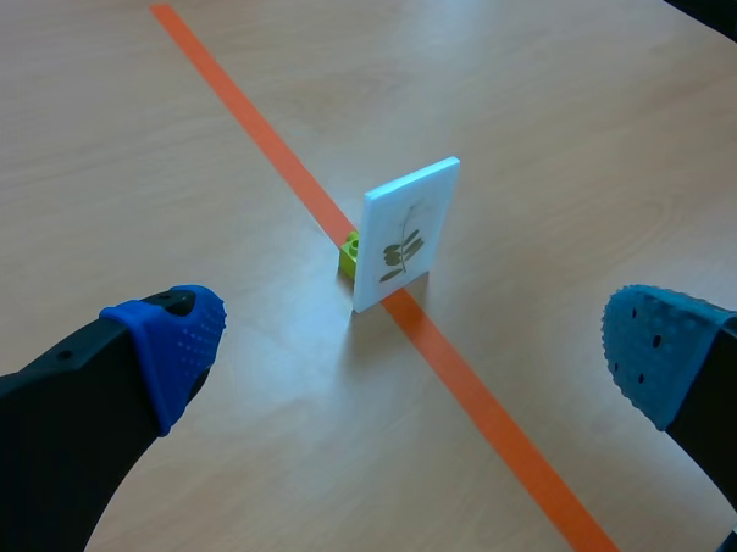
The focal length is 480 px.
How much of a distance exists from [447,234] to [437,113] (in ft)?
0.40

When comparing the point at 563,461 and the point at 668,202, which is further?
the point at 668,202

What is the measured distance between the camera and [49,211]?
303 mm

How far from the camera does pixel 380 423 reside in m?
0.26

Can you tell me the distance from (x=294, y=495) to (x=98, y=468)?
0.563 ft

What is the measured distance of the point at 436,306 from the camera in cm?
29.7

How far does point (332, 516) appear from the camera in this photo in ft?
0.75

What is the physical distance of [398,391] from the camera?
0.27m

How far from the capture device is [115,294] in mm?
278

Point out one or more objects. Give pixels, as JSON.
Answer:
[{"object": "small green block", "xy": [348, 254]}]

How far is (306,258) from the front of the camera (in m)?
0.30

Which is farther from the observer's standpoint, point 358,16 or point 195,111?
point 358,16

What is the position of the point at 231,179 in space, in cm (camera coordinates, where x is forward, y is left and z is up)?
(33.3, 9.4, 6.6)

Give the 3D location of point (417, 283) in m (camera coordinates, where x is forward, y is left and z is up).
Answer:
(0.305, -0.031, -0.005)

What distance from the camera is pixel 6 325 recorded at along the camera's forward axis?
261 millimetres

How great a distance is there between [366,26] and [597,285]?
313 millimetres

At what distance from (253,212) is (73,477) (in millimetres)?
260

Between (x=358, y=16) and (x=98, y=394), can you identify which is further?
(x=358, y=16)
